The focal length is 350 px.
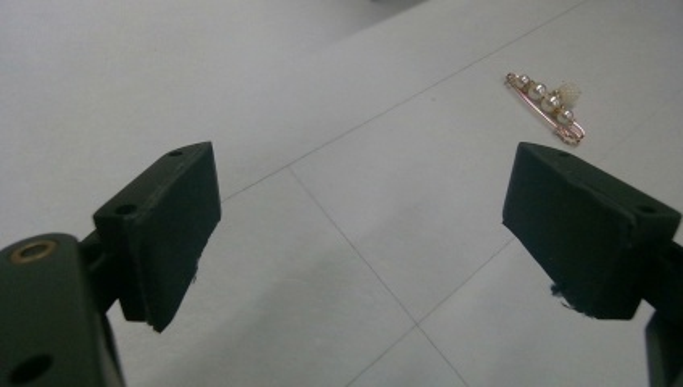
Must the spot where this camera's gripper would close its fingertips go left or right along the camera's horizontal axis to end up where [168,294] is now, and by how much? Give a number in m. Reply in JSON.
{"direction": "left", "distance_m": 0.041}

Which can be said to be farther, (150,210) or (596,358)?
(596,358)

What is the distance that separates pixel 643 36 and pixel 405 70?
0.180 metres

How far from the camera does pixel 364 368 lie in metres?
0.128

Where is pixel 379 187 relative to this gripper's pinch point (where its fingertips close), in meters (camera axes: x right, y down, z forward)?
(0.013, 0.002, 0.061)

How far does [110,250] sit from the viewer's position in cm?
6.6

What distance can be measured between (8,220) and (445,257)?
0.189m

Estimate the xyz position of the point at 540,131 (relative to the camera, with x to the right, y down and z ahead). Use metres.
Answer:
(0.111, -0.035, 0.194)

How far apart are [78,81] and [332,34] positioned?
0.152m

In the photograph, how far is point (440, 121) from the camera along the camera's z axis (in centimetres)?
19.3

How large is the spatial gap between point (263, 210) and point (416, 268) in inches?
2.85

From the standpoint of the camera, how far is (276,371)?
0.413ft

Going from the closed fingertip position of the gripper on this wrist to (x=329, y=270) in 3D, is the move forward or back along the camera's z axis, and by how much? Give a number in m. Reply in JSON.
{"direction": "forward", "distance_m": 0.039}

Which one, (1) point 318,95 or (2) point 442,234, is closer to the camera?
(2) point 442,234

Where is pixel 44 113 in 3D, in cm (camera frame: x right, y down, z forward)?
(-15.5, -4.2, 18.1)

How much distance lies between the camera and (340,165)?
0.175m

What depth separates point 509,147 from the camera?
186 mm

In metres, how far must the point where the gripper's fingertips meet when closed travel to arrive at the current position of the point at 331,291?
0.057

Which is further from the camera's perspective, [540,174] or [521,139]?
[521,139]

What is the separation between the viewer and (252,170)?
0.170 metres

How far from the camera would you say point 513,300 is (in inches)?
5.67

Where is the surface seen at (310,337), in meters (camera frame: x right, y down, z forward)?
(-0.012, 0.055, 0.133)

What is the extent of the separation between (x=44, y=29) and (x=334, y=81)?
0.603 ft

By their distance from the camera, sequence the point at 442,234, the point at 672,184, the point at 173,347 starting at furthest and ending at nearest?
the point at 672,184 > the point at 442,234 > the point at 173,347

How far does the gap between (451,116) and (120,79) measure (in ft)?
0.620

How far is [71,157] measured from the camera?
0.168 m

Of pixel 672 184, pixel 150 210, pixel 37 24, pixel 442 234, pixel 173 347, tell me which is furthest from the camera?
pixel 37 24
